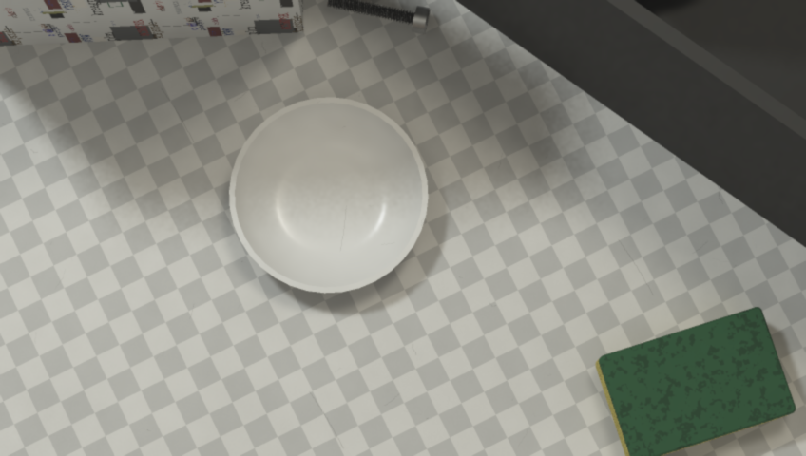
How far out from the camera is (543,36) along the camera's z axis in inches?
42.91

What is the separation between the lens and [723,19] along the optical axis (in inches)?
44.74

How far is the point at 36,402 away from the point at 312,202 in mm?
182

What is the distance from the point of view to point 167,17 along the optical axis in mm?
1094

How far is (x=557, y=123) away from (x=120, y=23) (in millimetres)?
243

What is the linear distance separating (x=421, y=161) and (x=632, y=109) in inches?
4.57

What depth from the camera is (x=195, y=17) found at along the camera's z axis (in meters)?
1.097

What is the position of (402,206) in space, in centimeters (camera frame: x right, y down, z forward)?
(0.0, -1.2, 111.2)

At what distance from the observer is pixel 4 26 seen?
109.6 cm

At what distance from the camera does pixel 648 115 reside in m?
1.091

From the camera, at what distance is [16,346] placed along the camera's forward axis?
1.108m

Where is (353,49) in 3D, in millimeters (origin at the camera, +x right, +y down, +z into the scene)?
(-27, -98, 1136)

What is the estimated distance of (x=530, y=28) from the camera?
1.093 meters

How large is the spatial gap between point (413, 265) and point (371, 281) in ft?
0.113
